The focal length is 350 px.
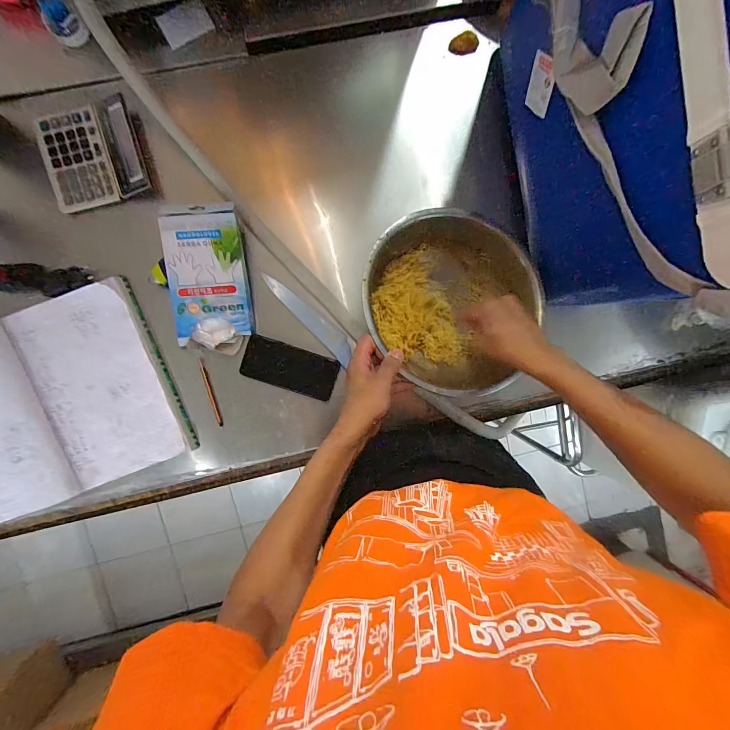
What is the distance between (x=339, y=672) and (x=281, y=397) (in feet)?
1.473

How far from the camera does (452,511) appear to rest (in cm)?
34.4

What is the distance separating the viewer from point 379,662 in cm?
20.9

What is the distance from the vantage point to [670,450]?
1.174ft

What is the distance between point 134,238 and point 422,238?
46.7 cm

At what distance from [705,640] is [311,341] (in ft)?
1.773

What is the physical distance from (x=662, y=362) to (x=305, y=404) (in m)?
0.661

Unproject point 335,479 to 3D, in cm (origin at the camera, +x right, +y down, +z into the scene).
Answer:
(-3.5, 13.7, 42.5)

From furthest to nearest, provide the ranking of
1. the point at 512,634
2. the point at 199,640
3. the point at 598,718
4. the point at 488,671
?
the point at 199,640 → the point at 512,634 → the point at 488,671 → the point at 598,718

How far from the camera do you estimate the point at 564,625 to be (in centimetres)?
21.3

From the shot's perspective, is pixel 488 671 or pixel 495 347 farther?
pixel 495 347

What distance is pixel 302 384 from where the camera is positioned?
62.0 centimetres

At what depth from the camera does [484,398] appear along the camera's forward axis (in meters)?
0.651

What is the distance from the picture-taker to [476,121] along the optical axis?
2.022 ft

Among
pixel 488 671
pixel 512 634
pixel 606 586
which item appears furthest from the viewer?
pixel 606 586

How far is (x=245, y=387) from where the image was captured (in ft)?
2.007

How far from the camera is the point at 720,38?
280mm

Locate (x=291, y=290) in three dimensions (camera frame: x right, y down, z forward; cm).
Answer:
(-12.5, -12.7, 60.4)

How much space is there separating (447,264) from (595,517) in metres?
1.440

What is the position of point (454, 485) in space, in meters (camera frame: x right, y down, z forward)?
(0.095, 0.127, 0.375)

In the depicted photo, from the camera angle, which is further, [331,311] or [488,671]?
[331,311]

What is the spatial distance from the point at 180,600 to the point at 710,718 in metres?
1.818
